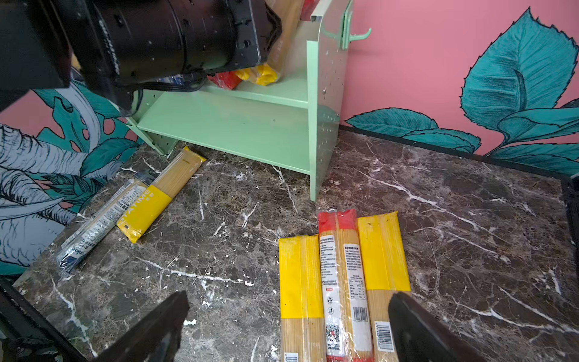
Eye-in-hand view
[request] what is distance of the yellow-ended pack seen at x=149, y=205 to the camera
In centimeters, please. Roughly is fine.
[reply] About 52 cm
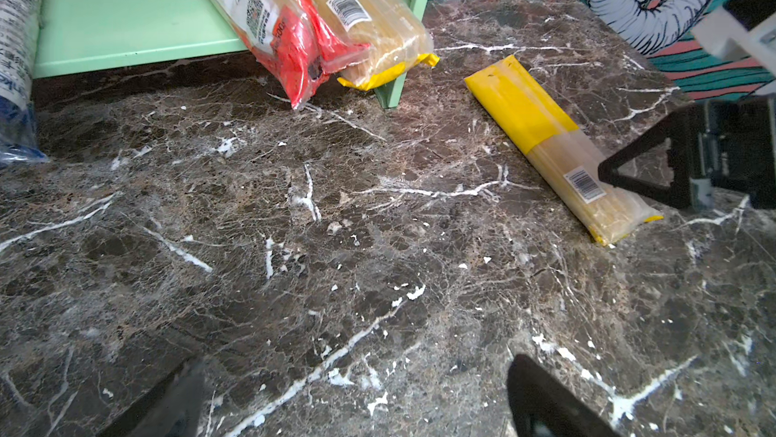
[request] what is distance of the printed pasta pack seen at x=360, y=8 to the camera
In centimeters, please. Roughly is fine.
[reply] About 24 cm
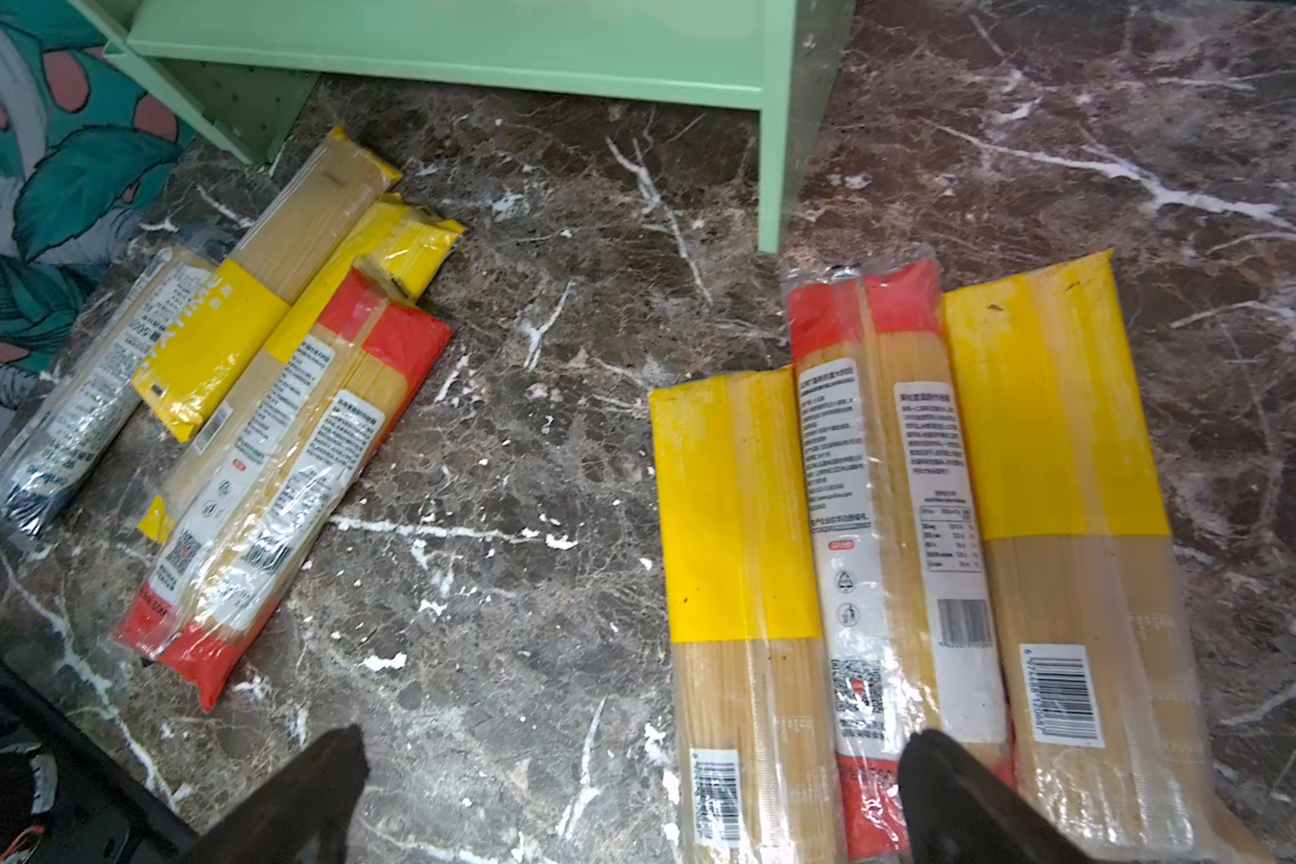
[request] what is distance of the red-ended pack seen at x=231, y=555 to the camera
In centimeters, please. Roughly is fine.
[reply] About 36 cm
